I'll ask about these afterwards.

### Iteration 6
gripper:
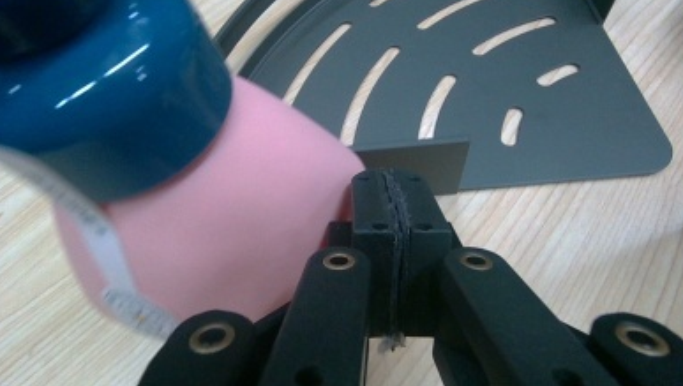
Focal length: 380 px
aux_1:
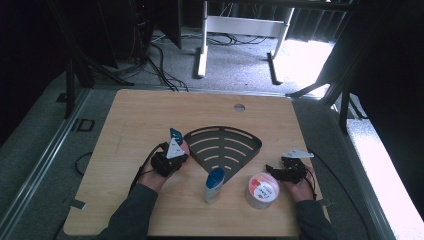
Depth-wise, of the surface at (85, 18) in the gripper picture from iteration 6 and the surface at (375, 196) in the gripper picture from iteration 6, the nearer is the surface at (85, 18) in the gripper picture from iteration 6.

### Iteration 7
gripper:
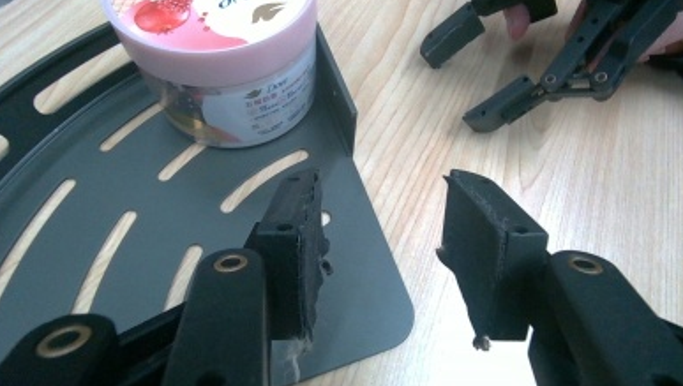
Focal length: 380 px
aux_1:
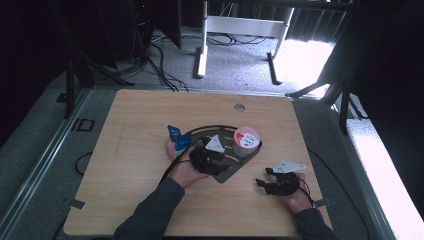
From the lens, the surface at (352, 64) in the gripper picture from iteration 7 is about 25 centimeters away.
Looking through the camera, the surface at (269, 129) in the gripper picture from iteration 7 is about 21 centimeters away.
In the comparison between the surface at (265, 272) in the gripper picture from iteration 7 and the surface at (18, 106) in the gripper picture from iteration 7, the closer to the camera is the surface at (265, 272) in the gripper picture from iteration 7.
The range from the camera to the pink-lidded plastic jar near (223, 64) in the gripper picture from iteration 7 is 16 centimeters.
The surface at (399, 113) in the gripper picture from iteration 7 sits 24 centimeters from the camera.
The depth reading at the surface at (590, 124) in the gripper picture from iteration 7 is 24 centimeters.
